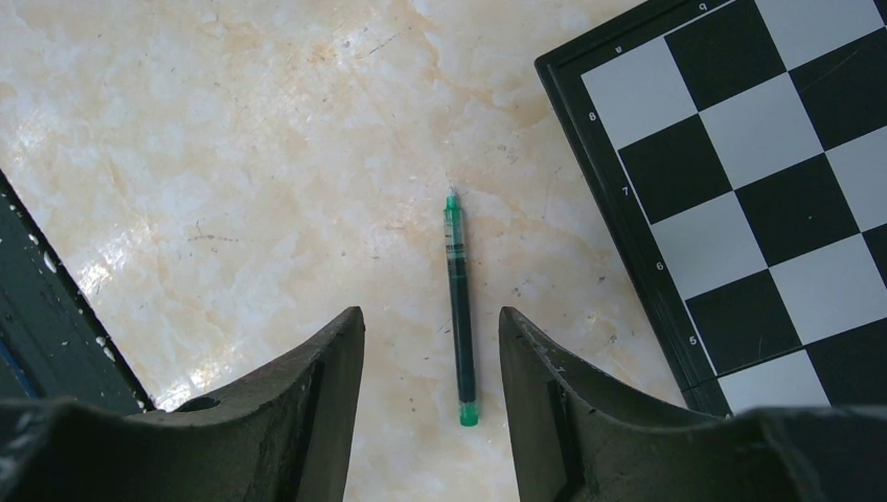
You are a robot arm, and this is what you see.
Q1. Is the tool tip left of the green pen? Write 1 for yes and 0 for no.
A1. 1

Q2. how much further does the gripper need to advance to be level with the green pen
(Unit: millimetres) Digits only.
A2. 59

